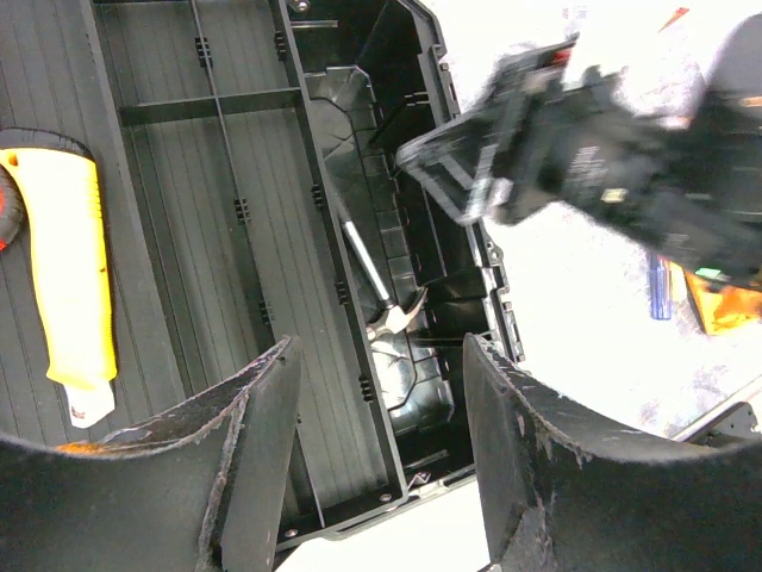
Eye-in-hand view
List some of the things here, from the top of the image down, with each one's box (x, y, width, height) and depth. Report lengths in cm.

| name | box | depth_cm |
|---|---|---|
| black plastic toolbox | [0, 0, 521, 548] | 31.2 |
| yellow tool | [0, 128, 117, 299] | 21.5 |

